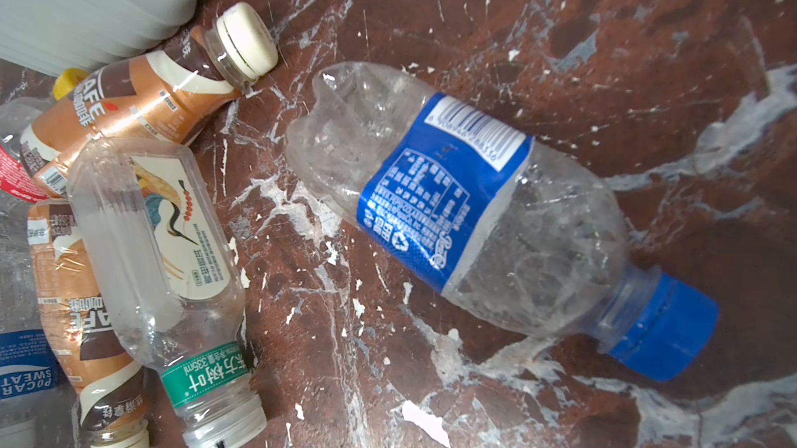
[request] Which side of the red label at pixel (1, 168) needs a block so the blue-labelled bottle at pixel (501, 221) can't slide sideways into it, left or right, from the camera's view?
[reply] right
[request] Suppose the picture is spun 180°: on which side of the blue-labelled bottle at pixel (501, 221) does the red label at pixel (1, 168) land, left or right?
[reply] right
